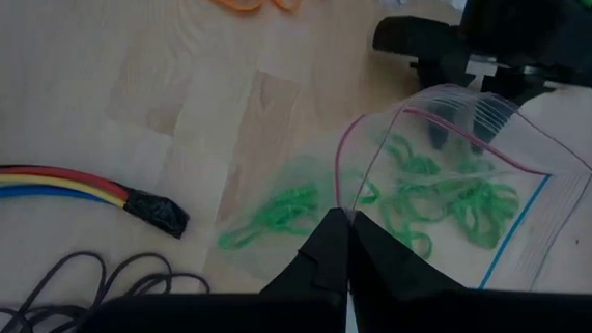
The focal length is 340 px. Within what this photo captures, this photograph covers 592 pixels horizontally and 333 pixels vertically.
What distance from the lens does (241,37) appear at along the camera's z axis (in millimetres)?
258

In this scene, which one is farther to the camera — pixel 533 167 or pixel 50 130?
pixel 533 167

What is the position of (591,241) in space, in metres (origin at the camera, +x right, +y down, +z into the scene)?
(0.333, 0.084, 0.362)

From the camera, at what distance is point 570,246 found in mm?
350

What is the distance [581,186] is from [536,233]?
0.310 feet

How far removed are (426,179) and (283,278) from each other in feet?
0.853

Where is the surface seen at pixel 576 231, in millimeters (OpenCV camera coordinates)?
(311, 72, 356)

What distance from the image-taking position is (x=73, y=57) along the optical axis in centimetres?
22.1

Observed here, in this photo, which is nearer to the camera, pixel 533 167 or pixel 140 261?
pixel 140 261

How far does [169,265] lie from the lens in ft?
0.734

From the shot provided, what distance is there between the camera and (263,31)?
0.264m

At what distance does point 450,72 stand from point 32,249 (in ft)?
1.023

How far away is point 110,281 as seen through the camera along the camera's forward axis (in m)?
0.210

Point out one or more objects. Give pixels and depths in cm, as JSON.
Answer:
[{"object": "open plastic bag", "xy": [516, 189], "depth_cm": 33.2}]

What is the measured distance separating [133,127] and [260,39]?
0.113 metres

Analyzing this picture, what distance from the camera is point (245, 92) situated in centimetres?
25.4

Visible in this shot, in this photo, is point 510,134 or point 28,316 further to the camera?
point 510,134

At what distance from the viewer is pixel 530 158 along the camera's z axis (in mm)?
343
